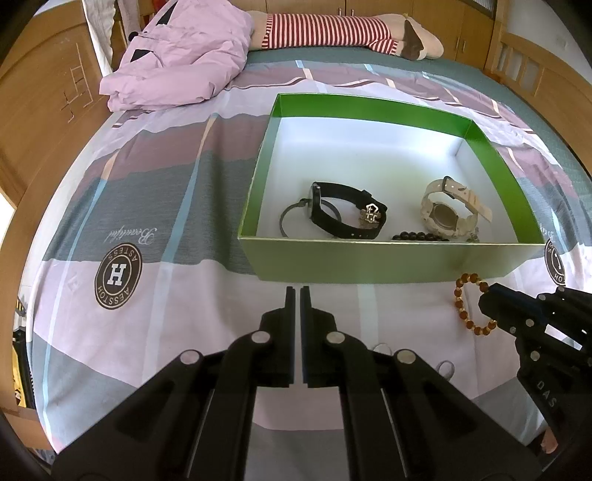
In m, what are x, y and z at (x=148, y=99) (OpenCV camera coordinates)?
(-0.305, -0.283, 0.335)

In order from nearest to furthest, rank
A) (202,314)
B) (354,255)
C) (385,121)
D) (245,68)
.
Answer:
(354,255) → (202,314) → (385,121) → (245,68)

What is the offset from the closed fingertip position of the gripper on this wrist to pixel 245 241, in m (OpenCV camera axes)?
(-0.029, -0.031, 0.000)

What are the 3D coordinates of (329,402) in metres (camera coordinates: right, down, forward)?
(0.025, 0.122, 0.133)

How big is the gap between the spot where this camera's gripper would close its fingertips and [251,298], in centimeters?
6.2

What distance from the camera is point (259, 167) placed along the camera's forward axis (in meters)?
0.169

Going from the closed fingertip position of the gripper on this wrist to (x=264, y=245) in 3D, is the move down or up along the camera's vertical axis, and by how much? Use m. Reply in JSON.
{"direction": "up", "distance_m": 0.029}

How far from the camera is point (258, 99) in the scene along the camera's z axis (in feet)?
1.208

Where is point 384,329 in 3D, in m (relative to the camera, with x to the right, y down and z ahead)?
(0.071, 0.074, 0.160)

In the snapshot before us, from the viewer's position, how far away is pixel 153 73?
31.6 centimetres

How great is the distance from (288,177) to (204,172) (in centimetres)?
10.1

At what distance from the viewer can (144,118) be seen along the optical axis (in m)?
0.386

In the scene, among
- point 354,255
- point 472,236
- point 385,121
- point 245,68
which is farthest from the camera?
point 245,68

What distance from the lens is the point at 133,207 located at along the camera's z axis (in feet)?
0.789

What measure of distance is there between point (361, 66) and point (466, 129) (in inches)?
15.73

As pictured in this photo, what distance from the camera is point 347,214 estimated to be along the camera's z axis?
218mm

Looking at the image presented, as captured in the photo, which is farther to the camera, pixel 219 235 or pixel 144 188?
pixel 144 188

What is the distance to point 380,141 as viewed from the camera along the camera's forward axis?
268 mm

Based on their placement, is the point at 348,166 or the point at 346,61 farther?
the point at 346,61

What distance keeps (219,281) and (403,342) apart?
155 mm

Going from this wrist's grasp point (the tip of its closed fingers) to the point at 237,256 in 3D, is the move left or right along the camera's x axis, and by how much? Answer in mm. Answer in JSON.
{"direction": "left", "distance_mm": 52}

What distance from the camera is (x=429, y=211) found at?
0.653 ft

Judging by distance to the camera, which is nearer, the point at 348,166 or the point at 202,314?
the point at 202,314

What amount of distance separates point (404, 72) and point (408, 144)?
407mm

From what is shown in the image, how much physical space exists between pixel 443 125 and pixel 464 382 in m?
0.297

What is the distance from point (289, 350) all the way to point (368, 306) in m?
0.116

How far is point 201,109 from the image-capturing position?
14.44 inches
